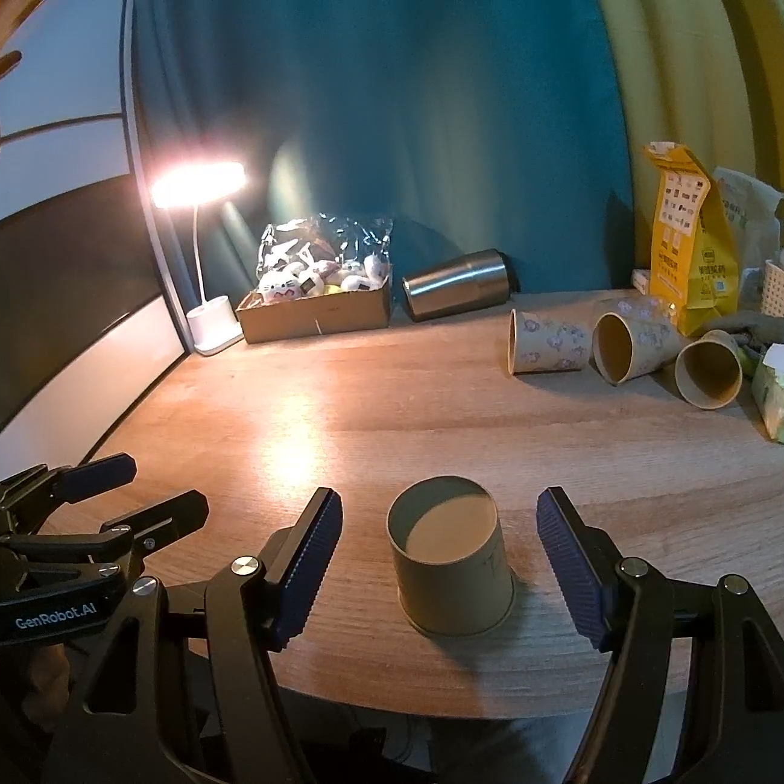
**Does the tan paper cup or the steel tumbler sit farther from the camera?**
The steel tumbler.

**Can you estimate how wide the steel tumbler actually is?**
8.5 cm.

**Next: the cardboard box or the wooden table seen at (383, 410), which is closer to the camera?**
The wooden table.

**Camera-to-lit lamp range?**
42.8 cm.

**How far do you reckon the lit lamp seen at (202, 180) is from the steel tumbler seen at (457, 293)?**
45.6 cm.

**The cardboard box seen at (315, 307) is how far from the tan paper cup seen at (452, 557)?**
48.1 cm.

